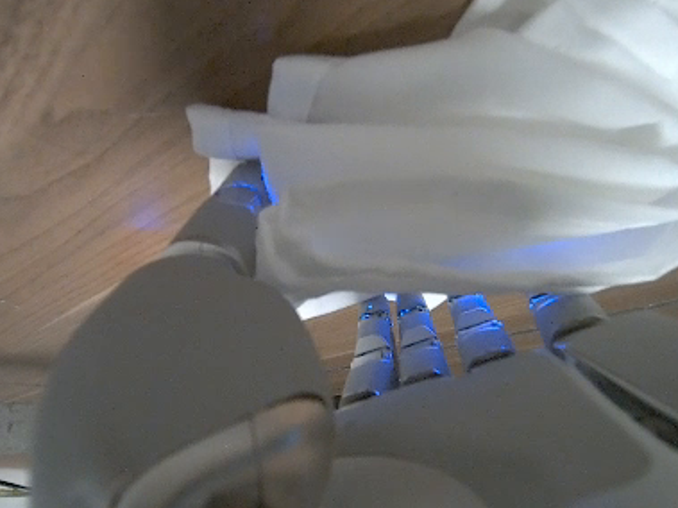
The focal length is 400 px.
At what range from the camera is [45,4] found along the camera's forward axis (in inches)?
3.71

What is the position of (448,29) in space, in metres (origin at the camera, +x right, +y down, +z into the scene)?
(0.027, -0.052, 0.106)

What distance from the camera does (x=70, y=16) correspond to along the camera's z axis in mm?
97

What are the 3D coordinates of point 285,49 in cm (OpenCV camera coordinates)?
(-1.5, -5.0, 10.9)

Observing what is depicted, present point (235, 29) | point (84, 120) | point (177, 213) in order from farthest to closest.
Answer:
point (177, 213) → point (84, 120) → point (235, 29)

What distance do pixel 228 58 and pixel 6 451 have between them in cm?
87.5

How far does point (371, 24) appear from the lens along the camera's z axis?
0.10 m

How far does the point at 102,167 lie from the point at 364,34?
0.11 meters

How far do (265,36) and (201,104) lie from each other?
0.096 ft

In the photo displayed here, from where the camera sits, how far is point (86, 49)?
0.344ft

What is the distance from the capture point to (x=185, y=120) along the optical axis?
12.9cm

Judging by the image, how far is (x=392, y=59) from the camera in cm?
10.2

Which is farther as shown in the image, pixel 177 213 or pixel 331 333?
pixel 331 333

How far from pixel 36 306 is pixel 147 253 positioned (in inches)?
5.12

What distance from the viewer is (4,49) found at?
0.336ft

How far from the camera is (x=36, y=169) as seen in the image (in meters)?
0.14

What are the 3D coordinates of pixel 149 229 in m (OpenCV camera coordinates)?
(-0.092, -0.011, 0.188)

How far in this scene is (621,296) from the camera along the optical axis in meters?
0.33

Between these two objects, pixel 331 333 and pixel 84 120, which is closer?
pixel 84 120

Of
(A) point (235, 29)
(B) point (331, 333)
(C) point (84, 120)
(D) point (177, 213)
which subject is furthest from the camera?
(B) point (331, 333)

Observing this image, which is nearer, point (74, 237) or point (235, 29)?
point (235, 29)

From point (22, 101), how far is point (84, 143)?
2.1cm

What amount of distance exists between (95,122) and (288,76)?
0.07 metres
